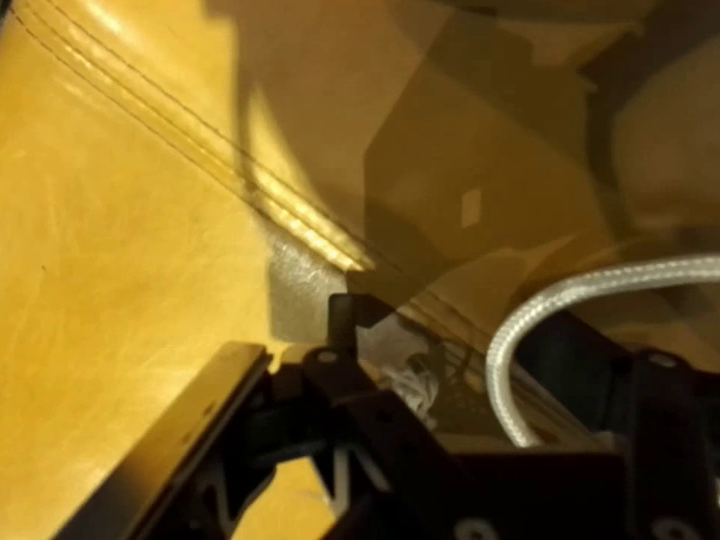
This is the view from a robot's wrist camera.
As for the spot at pixel (415, 220) and the spot at pixel (376, 491), the farther away is the spot at pixel (415, 220).
The scene depth at the spot at pixel (471, 388) is 17.1 centimetres.
The distance from the camera to the spot at pixel (449, 313) exceeds that to the spot at pixel (130, 475) by 7.9 centimetres.
